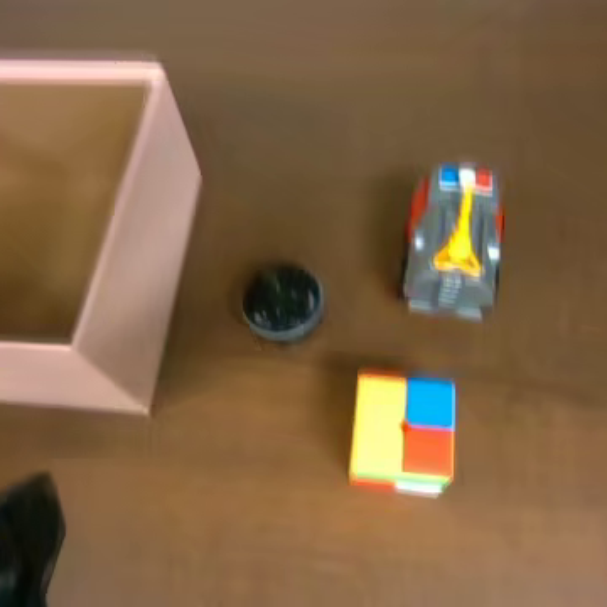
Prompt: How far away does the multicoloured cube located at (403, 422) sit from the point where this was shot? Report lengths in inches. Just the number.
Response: 10.9

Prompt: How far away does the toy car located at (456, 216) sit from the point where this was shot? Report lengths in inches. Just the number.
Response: 11.7

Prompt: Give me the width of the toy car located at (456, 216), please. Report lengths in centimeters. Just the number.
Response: 5.0

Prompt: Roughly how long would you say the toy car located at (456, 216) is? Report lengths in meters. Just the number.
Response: 0.086

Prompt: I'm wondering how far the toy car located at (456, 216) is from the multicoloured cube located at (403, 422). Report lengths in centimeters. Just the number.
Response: 11.4

